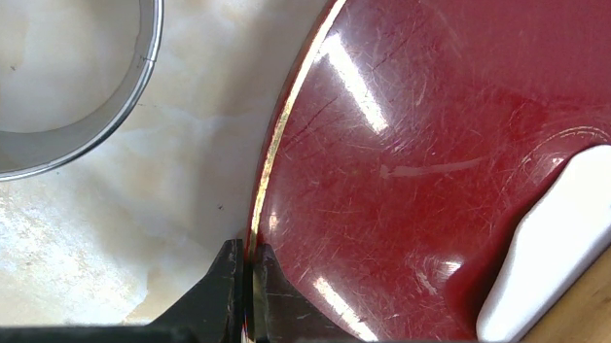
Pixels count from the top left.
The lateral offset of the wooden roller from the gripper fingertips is 15.7 centimeters right.
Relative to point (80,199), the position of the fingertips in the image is lower.
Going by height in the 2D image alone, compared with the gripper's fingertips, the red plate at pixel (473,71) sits higher.
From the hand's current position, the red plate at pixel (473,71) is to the right.
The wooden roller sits 18.5 centimeters from the camera.
